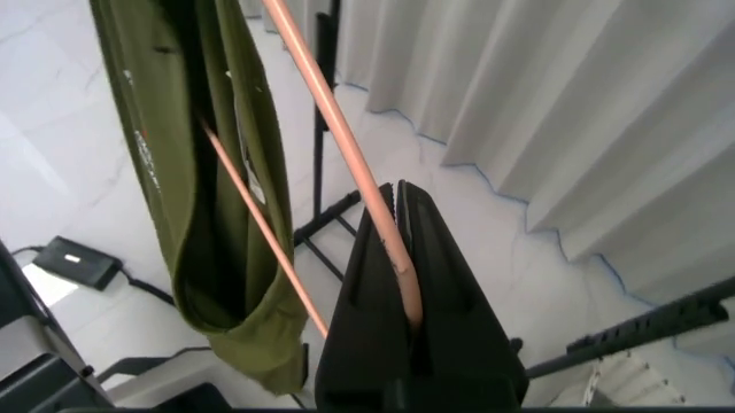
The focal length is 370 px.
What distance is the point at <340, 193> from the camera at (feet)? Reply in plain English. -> The camera sees the point at <340, 193> at a depth of 4.4 feet.
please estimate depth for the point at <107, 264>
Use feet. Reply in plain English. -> The photo places the point at <107, 264> at a depth of 3.5 feet.
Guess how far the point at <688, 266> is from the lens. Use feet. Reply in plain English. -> The point at <688, 266> sits 3.4 feet from the camera.
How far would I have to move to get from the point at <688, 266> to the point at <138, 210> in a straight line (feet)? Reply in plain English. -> Straight-line distance, the point at <688, 266> to the point at <138, 210>: 5.5 feet.
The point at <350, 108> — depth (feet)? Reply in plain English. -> Judging by eye, the point at <350, 108> is 5.2 feet from the camera.
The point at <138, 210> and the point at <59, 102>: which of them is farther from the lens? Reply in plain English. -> Of the two, the point at <138, 210> and the point at <59, 102>, the farther is the point at <59, 102>.
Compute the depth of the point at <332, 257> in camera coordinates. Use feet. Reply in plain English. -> The point at <332, 257> has a depth from the camera of 4.0 feet.
